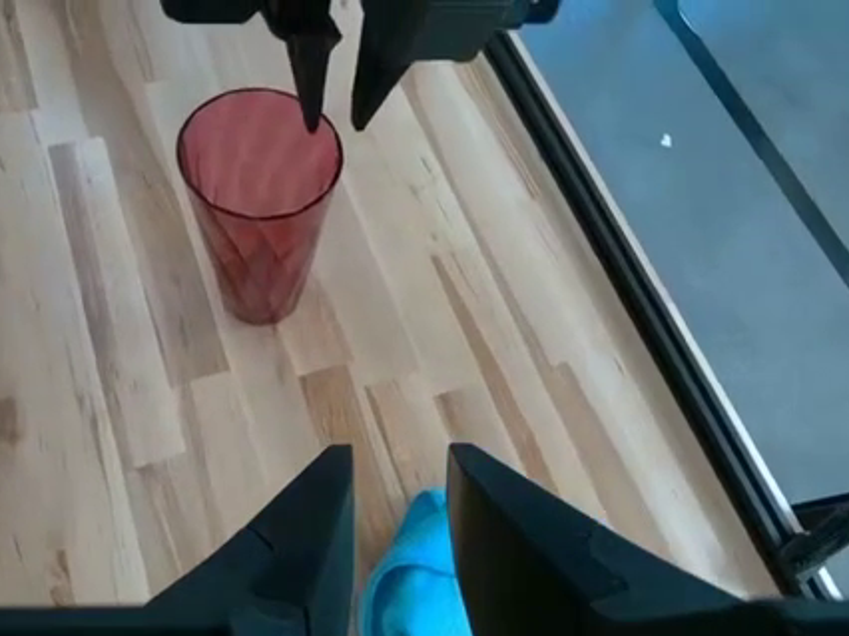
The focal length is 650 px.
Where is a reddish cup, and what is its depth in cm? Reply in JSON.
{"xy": [262, 168], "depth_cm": 40.6}
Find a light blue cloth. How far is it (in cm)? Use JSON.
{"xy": [411, 619], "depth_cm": 37.3}
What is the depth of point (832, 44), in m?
2.076
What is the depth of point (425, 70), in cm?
60.6
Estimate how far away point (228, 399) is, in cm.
46.1
